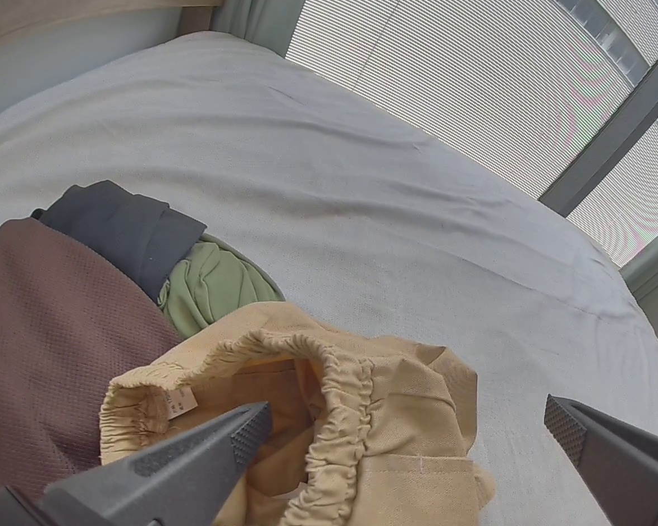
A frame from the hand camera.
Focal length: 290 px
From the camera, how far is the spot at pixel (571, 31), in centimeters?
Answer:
65.7
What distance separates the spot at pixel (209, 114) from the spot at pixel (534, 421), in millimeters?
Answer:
665
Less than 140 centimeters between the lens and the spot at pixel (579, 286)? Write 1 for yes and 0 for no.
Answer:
1
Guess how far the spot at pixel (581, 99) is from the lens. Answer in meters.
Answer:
0.820
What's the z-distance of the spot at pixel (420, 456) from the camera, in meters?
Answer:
0.104
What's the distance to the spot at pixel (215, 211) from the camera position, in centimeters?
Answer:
32.8
